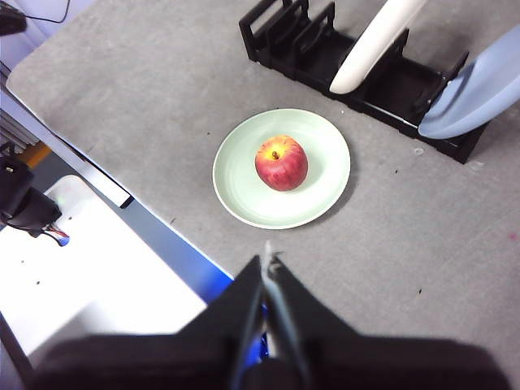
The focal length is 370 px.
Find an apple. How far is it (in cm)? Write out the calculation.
Pixel: (280, 160)
Edge pixels: (262, 144), (301, 182)
Size in pixels = sqrt((301 - 262)**2 + (182 - 144)**2) = 54 px
Physical size ~ 7.4 cm
Distance = focal length * physical size / size in pixels = 370 * 7.4 / 54 = 50.7 cm
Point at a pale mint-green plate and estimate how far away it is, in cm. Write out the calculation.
Pixel: (261, 206)
Edge pixels: (213, 169), (349, 169)
Size in pixels = 349 - 213 = 136 px
Physical size ~ 19.9 cm
Distance = focal length * physical size / size in pixels = 370 * 19.9 / 136 = 54.1 cm
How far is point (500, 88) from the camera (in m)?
0.366
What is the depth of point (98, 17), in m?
0.798
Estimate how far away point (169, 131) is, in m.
0.624
